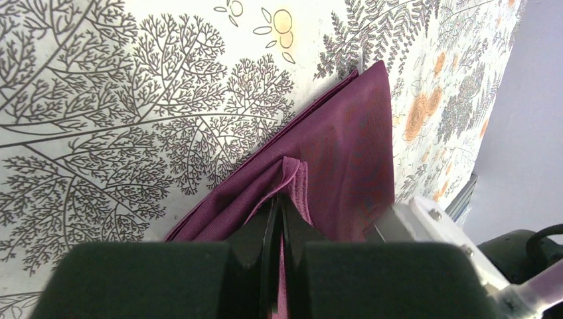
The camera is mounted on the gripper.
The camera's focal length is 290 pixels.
point x=506, y=74 depth (from camera): 0.552 m
point x=144, y=115 camera distance: 0.094 m
point x=521, y=113 distance from point x=506, y=74: 0.086 m
relative depth point x=503, y=185 wrt point x=429, y=297: 0.609 m
point x=192, y=178 range from camera: 0.116 m
point x=233, y=195 / point x=192, y=178 distance: 0.023 m
depth at point x=233, y=195: 0.132 m
range point x=503, y=185 to point x=429, y=297: 0.779 m
